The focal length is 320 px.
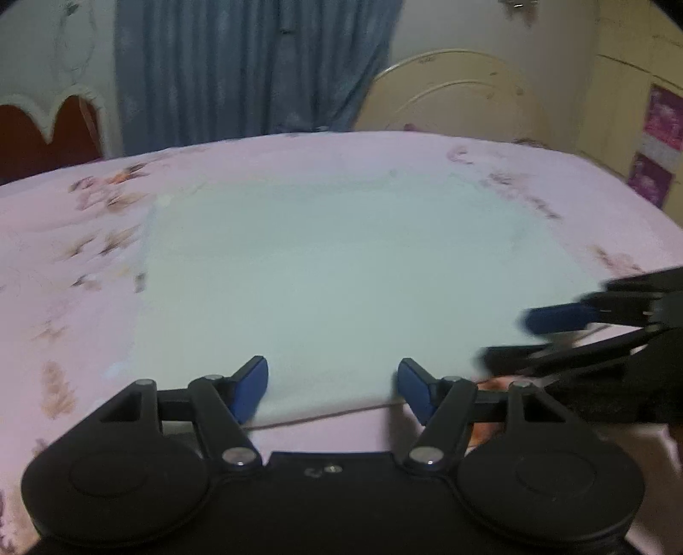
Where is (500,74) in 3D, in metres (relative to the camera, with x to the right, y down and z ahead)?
(1.043, -1.352, 1.443)

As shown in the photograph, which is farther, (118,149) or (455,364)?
(118,149)

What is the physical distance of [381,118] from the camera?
1.51 m

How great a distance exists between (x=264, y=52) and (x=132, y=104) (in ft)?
2.18

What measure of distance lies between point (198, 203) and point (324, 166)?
174mm

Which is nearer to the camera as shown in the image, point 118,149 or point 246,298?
point 246,298

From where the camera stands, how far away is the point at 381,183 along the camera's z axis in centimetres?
35.1

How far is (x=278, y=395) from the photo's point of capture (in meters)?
0.14

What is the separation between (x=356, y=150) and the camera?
45.5 cm

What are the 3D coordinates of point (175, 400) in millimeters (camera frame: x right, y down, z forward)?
(-49, 34, 86)

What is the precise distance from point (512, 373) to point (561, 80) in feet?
8.70

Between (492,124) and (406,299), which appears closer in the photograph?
(406,299)

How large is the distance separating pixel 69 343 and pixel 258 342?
130mm

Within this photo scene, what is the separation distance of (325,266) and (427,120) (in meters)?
1.73

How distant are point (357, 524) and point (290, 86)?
161.2 cm

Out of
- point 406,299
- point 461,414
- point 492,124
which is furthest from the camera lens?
point 492,124

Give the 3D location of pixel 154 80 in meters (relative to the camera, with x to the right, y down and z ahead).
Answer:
(-0.821, -0.961, 1.040)

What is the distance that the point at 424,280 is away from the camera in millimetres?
220

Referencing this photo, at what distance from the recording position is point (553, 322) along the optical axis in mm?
166

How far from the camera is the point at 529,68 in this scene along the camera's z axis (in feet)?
4.70

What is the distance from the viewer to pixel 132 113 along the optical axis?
1.10 m

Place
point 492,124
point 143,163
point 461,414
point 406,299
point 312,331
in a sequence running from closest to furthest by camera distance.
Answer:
point 461,414 < point 312,331 < point 406,299 < point 143,163 < point 492,124

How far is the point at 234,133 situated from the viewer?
1.34 m
